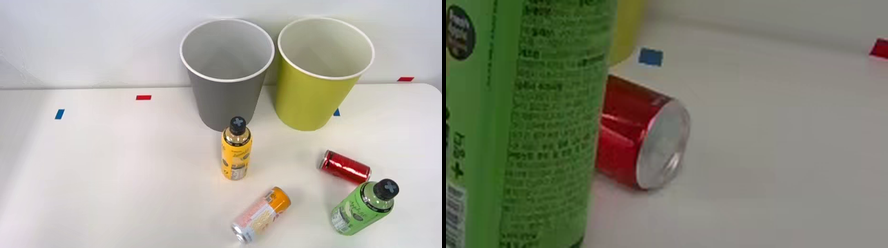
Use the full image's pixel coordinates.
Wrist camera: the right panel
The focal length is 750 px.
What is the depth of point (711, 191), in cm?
43.5
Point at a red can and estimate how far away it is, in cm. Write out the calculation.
Pixel: (645, 130)
Opposite edges: (628, 187), (652, 90)
Apparent size = √((652 - 628)² + (187 - 90)²) = 100 px
Physical size ≈ 5.4 cm
Depth = focal length · physical size / apparent size = 750 · 5.4 / 100 = 40.5 cm
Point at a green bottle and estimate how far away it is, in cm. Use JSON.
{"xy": [529, 71], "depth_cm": 26.0}
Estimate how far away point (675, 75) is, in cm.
59.5
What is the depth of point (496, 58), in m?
0.257
